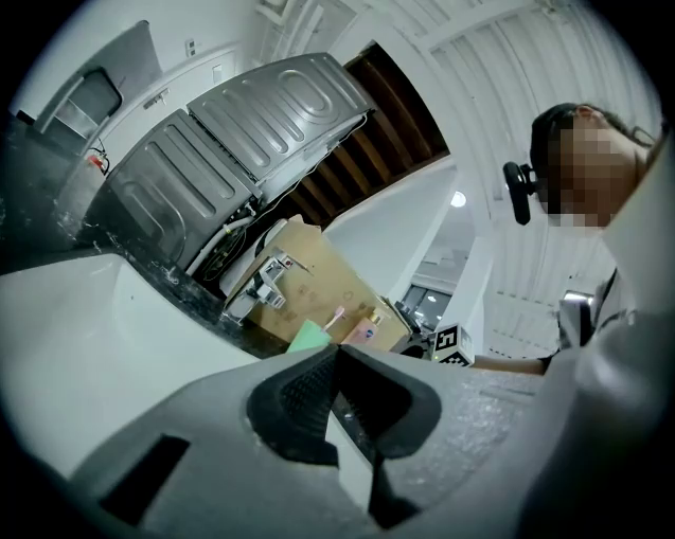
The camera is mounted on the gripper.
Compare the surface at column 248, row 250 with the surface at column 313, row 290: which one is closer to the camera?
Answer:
surface at column 313, row 290
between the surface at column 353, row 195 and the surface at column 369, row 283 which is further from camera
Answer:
surface at column 353, row 195
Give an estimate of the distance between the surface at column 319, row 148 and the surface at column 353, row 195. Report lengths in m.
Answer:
1.31
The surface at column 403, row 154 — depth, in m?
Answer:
1.39
